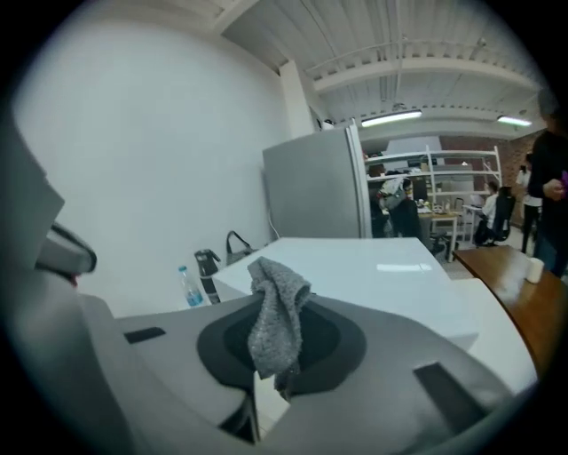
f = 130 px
Prompt: Estimate how far from the lens the spot at 266,110 is.
Response: Roughly 975 millimeters from the viewpoint.

Prompt: How far from the camera would you say the cloth @ 277,315 is?
Response: 77 millimeters from the camera.

Prompt: Who's closer to the camera, the spot at 210,268 or the spot at 339,115?
Response: The spot at 210,268 is closer to the camera.

Prompt: the depth at the spot at 244,243?
Response: It's roughly 750 millimeters from the lens.

Prompt: Who's farther from the camera here, the spot at 276,102 or the spot at 378,267?
Response: The spot at 276,102 is further.

Prompt: From where this photo was taken, how far away is the spot at 372,179?
Response: Close to 2593 millimeters.

